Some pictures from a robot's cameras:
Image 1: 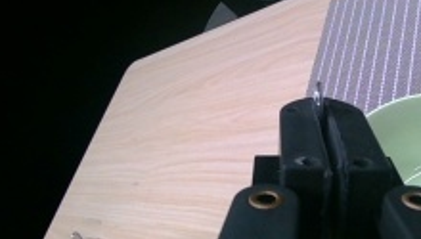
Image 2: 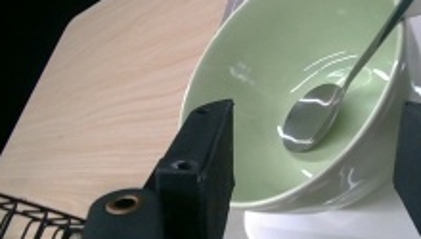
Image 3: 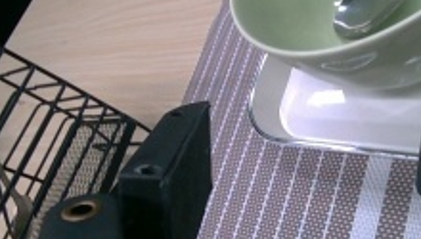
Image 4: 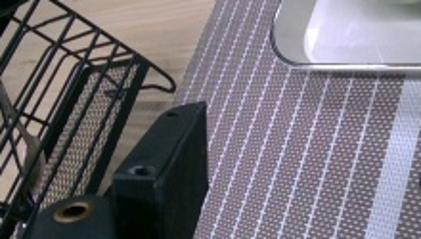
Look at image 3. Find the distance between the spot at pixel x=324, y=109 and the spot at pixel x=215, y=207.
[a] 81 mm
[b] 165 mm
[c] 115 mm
[a]
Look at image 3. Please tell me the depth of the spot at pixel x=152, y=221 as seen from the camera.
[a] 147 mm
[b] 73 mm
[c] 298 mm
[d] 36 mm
[b]
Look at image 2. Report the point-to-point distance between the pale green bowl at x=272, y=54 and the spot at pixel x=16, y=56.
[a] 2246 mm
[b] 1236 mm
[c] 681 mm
[b]
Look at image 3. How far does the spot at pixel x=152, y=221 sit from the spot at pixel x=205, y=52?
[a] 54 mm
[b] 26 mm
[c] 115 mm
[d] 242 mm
[d]
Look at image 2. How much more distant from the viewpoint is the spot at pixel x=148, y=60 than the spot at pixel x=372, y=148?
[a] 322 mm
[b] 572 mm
[a]
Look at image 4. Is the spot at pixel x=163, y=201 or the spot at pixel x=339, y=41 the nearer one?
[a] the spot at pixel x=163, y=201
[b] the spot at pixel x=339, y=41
[a]
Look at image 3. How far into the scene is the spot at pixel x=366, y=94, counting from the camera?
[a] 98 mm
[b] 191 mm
[b]
